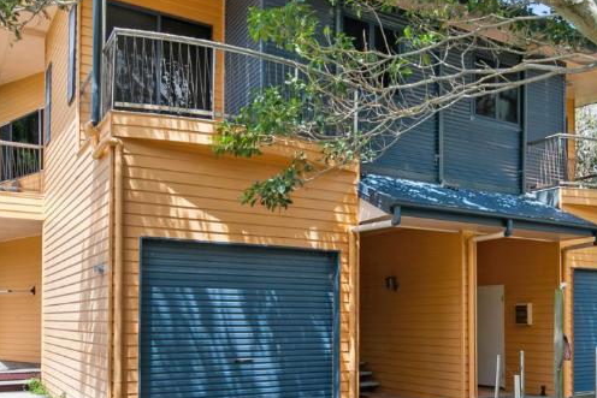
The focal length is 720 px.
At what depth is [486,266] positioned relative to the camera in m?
14.2

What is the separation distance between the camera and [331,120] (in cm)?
920

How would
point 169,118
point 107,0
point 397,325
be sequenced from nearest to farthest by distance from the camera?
point 169,118, point 107,0, point 397,325

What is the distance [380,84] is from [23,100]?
425 inches

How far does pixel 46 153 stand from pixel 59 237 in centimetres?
251

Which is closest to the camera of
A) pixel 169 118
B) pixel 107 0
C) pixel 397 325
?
pixel 169 118

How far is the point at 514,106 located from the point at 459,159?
1924 millimetres

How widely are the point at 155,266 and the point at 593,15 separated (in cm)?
617

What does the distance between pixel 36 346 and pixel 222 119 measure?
383 inches

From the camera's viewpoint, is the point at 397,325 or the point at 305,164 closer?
the point at 305,164

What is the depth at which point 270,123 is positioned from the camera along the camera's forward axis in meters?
8.20

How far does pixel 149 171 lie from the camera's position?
8.99 meters

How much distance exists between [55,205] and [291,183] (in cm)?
575

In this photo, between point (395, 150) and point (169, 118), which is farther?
point (395, 150)

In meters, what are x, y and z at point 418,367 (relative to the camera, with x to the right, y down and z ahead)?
(2.05, 2.88, 12.17)

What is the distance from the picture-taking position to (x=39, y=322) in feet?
52.9

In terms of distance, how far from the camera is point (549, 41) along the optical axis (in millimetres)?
10386

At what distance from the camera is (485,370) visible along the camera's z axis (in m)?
14.1

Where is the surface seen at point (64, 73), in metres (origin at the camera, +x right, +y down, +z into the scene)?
(-3.85, -2.07, 12.19)

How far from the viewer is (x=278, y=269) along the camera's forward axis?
389 inches

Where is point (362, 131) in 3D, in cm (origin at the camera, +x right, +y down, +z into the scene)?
(95, -98, 1049)

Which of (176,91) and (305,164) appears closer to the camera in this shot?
(305,164)

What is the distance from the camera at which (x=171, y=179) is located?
30.0ft
